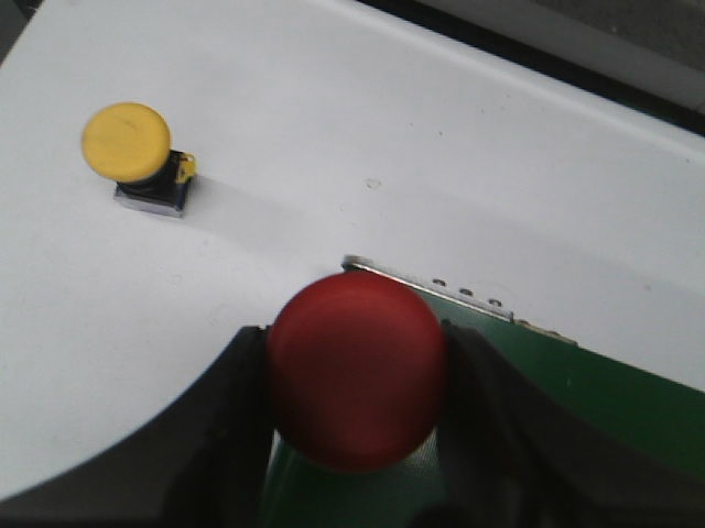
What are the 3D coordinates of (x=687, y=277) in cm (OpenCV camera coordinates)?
(20.7, 2.4, 33.7)

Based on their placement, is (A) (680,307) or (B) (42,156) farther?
(A) (680,307)

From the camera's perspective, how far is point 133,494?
0.062m

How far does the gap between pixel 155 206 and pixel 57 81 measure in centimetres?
10.6

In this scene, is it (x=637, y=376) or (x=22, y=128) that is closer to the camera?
(x=637, y=376)

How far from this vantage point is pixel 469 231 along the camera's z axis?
12.91 inches

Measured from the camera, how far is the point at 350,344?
11.0 cm

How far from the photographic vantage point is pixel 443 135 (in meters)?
0.342

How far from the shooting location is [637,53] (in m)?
0.323

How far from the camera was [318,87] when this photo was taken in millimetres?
340

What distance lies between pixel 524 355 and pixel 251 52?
241 millimetres

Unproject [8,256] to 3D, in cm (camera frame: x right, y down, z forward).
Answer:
(-18.6, 0.9, 29.3)

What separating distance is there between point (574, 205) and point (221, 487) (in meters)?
0.310

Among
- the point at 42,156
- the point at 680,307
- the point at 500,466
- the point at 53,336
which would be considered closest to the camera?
the point at 500,466

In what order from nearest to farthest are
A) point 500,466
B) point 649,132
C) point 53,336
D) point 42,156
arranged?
point 500,466, point 53,336, point 42,156, point 649,132

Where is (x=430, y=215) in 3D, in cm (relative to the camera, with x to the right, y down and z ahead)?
(4.7, -1.5, 32.7)

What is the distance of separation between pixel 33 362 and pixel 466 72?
305 mm

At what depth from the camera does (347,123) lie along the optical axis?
0.336 m

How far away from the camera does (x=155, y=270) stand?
0.300 m

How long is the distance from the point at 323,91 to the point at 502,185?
0.127 m

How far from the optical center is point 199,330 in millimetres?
295

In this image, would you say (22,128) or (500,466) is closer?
(500,466)

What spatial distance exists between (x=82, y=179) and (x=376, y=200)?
16.8cm
